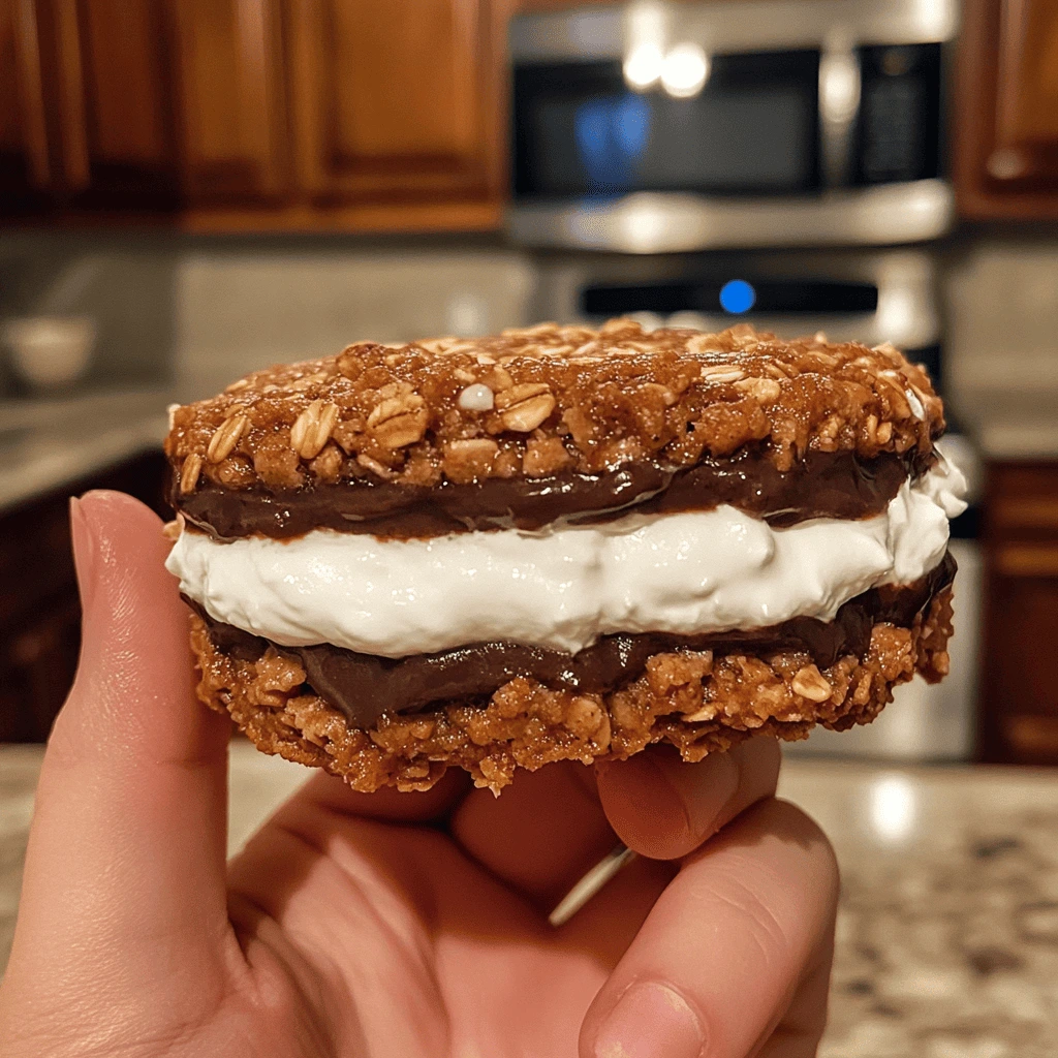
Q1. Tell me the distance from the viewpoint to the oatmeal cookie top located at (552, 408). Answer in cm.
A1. 18.5cm

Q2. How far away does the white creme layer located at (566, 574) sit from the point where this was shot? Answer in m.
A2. 0.186m

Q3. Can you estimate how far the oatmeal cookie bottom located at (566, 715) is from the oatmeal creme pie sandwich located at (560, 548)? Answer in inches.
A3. 0.7in

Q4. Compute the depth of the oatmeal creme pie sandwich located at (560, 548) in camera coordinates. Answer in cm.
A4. 18.7cm

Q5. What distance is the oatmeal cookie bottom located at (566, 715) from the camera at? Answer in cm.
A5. 19.0cm

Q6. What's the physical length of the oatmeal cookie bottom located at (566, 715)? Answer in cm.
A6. 8.4cm

